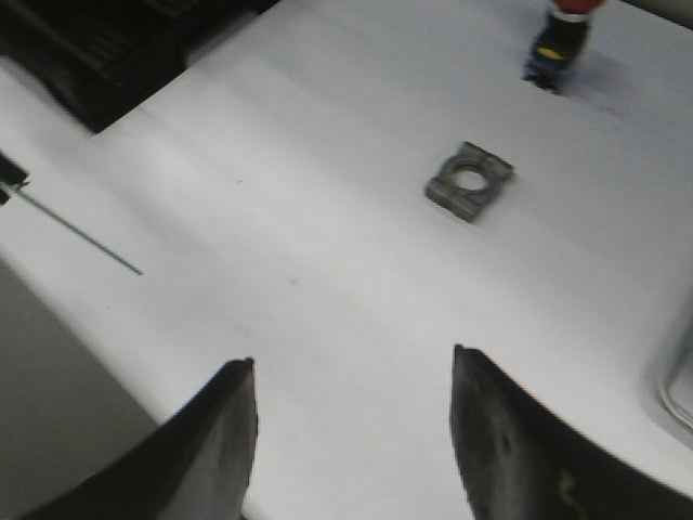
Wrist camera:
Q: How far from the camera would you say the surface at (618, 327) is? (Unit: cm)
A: 31.9 centimeters.
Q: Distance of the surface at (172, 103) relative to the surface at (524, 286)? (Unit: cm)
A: 29.4 centimeters.
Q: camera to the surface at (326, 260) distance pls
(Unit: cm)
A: 34.6 centimeters.
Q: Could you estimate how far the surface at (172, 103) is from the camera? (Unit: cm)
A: 41.8 centimeters.
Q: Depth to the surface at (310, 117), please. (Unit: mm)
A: 406 millimeters.
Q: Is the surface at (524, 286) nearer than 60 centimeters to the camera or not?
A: Yes.
